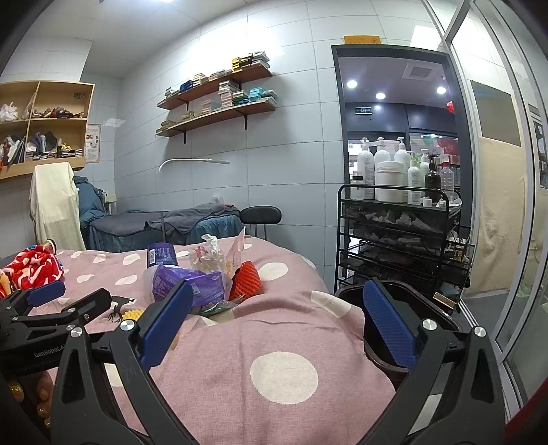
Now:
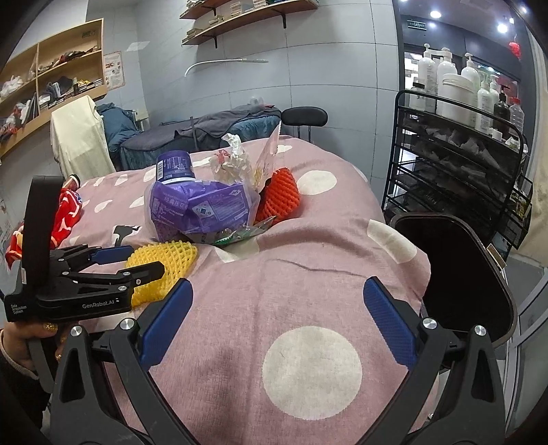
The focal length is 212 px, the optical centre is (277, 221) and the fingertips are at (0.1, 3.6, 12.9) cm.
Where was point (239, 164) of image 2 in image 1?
[218, 257]
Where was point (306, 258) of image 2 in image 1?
[269, 317]
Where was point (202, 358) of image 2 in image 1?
[207, 374]
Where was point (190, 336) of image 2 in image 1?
[195, 364]
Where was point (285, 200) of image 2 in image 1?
[250, 284]
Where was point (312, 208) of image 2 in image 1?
[270, 289]
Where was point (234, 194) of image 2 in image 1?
[214, 279]
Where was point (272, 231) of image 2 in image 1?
[243, 304]
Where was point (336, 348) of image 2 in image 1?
[296, 362]
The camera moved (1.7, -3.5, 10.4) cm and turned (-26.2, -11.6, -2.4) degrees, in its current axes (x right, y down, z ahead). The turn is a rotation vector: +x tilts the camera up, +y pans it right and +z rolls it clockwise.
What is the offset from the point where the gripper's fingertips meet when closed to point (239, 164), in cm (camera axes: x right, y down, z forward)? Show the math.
In image 1: (218, 257)
Lens distortion: too large to triangulate
Depth by eye ≈ 23.4 cm
Right of the camera ≈ -4.4 cm
Down from the camera ≈ -6.6 cm
From the fingertips = (right, down, depth) − fingertips = (-4.4, -6.6, 23.4) − (0.1, 3.6, 12.9) = (-4.5, -10.2, 10.5) cm
Between the fingers? no
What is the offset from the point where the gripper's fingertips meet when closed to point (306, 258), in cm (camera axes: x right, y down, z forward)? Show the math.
In image 1: (269, 317)
Lens distortion: too large to triangulate
Depth by eye ≈ 20.2 cm
Right of the camera = (x − centre x) × depth / focal length = (306 − 277) × 20.2 / 212 = 2.8 cm
Down from the camera = (y − centre y) × depth / focal length = (258 − 221) × 20.2 / 212 = 3.5 cm
From the fingertips = (right, down, depth) − fingertips = (2.8, 3.5, 20.2) − (0.1, 3.6, 12.9) = (2.7, -0.1, 7.3) cm
Between the fingers? no
